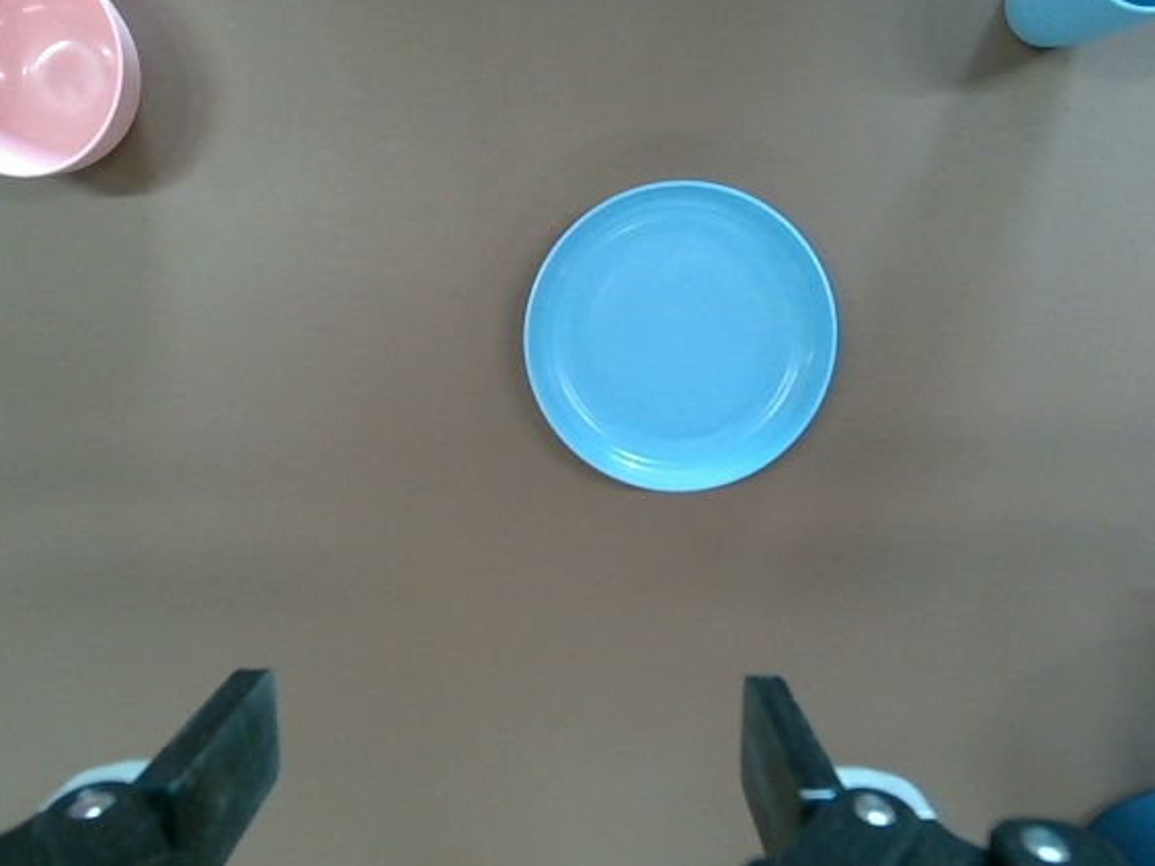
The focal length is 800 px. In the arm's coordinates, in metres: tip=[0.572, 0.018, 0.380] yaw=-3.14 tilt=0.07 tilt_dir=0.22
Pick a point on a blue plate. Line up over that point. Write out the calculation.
Blue plate: pixel (680, 331)
Spot straight below the gripper: (587, 420)
Error right in the picture: about 0.062 m
Error up in the picture: about 0.060 m
Picture right, in the arm's axes = (cos(yaw), sin(yaw)) = (cos(-3.14), sin(-3.14)) = (-1.000, -0.002)
Picture up, in the arm's axes = (-sin(yaw), cos(yaw)) = (0.002, -1.000)
Move = error right * picture right + error up * picture up = 0.062 * (-1.000, -0.002) + 0.060 * (0.002, -1.000) = (-0.062, -0.060) m
New position = tip + move = (0.572, 0.018) + (-0.062, -0.060) = (0.510, -0.042) m
Distance to move = sqrt((-0.062)^2 + (-0.060)^2) = 0.086 m
Lined up before moving (within 0.02 m)? 0.086 >= 0.02, so no
